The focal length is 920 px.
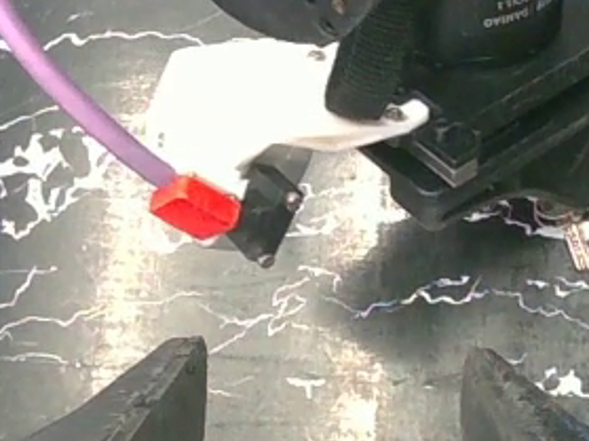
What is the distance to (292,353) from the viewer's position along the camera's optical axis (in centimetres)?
39.2

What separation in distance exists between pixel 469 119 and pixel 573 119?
0.143 ft

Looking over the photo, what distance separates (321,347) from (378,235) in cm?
5.4

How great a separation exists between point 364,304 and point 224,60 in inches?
6.23

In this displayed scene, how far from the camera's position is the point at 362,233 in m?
0.398

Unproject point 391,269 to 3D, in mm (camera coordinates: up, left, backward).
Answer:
(-21, -42, -390)

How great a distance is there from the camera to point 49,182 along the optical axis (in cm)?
44.4

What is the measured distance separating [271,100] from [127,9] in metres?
0.232

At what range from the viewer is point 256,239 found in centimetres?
26.1

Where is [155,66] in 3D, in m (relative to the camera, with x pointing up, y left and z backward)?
(0.074, 0.066, -0.446)

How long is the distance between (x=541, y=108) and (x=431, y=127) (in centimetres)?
4.3

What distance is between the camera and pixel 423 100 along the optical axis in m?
0.264

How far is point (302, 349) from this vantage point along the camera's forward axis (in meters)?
0.391

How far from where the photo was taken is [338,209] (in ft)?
1.323

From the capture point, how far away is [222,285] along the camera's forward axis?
0.408 metres

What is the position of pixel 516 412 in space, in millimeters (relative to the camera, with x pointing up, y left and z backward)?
(-23, -26, -106)

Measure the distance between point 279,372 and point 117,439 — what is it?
0.294 m

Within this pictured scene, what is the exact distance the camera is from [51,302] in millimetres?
428
